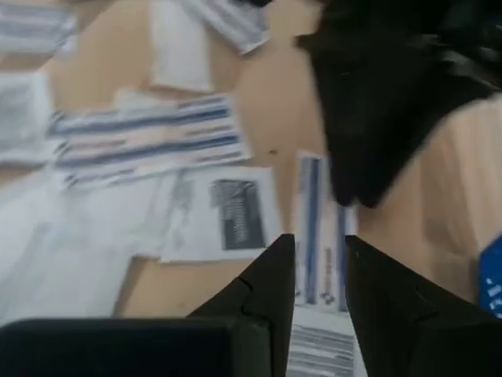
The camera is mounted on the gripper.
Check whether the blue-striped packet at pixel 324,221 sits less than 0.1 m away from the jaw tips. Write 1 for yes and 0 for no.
1
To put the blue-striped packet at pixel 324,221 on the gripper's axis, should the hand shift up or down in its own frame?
down
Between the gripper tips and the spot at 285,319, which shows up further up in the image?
the gripper tips
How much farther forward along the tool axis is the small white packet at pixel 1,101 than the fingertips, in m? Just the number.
0.060
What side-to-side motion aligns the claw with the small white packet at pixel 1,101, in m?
0.140 to the left
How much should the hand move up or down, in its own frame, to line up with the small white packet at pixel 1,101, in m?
0.040 up
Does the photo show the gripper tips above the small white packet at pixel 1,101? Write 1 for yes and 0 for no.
0
